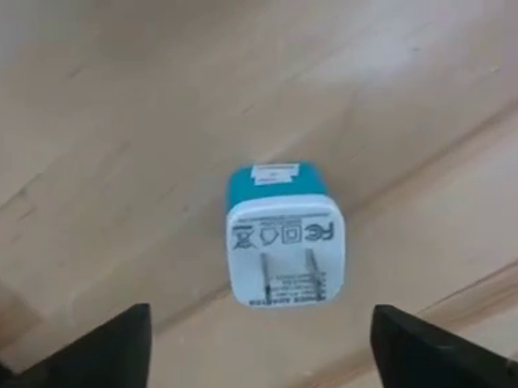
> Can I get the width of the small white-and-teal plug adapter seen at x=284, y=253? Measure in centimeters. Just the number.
4.4
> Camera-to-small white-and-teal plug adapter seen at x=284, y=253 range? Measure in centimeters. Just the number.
16.5
